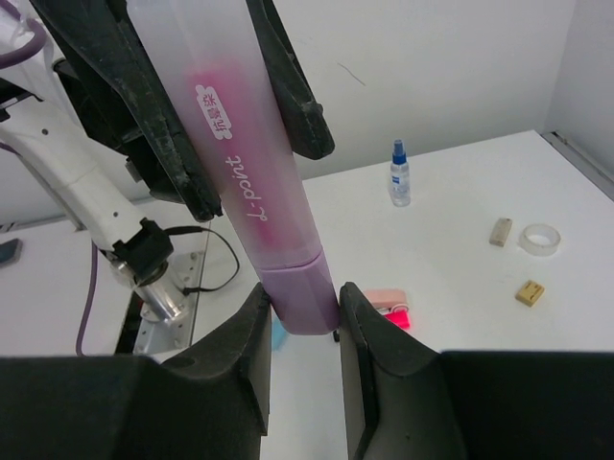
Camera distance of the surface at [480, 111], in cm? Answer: 84.0 centimetres
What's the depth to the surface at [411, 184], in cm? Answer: 72.5 centimetres
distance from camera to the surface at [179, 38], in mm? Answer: 82 millimetres
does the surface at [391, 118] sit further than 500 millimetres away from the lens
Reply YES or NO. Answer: YES
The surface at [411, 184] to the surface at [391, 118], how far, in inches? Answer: 7.7 inches
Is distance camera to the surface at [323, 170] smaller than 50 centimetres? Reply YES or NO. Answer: NO
